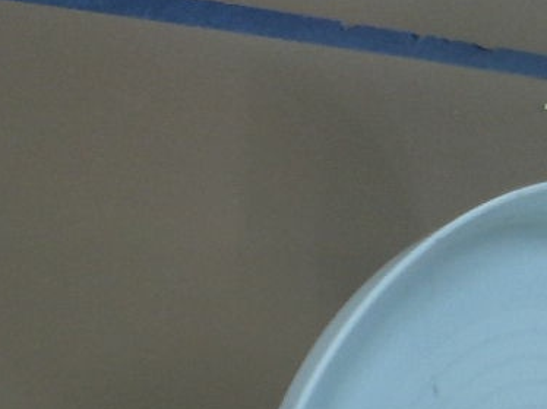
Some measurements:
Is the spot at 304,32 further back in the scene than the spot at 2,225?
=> yes
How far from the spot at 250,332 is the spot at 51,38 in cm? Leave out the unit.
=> 12.4
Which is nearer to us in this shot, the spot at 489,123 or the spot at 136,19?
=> spot at 136,19
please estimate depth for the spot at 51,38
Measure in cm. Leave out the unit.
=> 22.0
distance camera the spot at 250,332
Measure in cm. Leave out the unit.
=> 25.3
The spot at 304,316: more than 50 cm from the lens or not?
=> no
